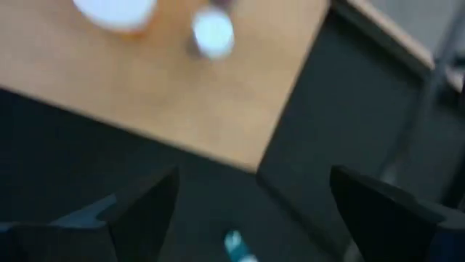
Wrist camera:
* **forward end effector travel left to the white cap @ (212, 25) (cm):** 7
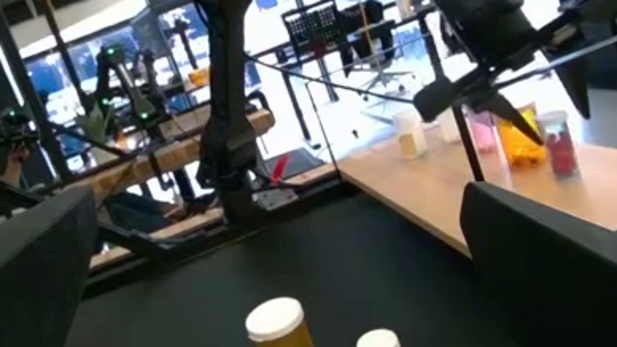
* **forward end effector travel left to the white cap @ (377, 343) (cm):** 16
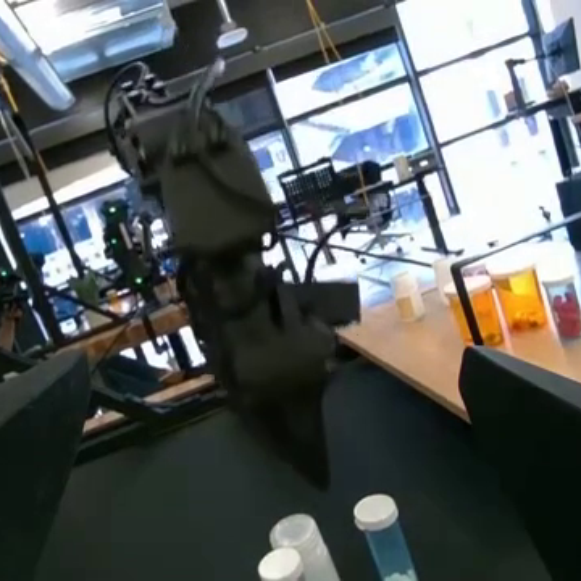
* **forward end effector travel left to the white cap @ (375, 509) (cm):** 16
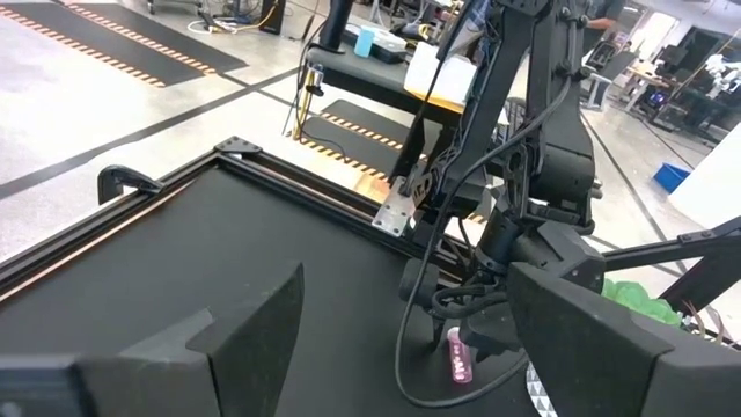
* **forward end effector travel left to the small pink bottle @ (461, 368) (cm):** 27
